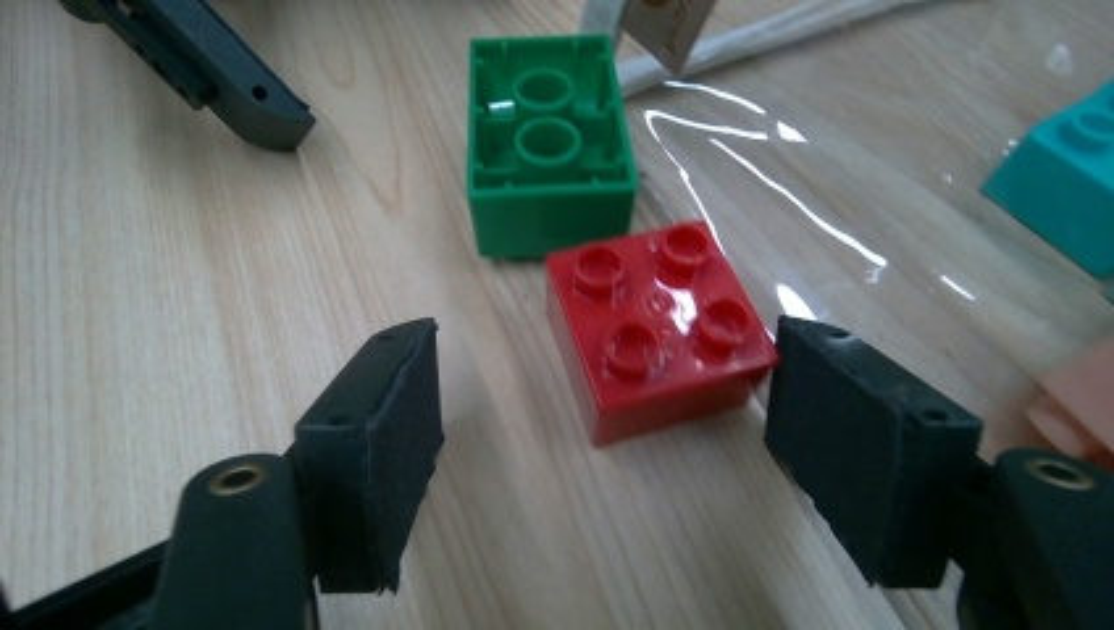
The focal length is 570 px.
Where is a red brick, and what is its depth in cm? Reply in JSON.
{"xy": [658, 324], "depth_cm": 9.5}
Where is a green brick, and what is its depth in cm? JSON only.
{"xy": [550, 143], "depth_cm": 11.6}
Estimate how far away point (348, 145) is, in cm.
14.6
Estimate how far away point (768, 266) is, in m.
0.124
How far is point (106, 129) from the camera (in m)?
0.149
